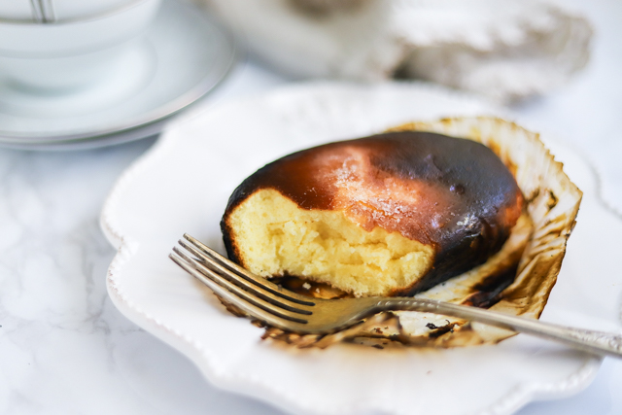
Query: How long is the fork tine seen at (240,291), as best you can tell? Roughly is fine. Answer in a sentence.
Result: Measured along its longest side, the fork tine seen at (240,291) is about 43 millimetres.
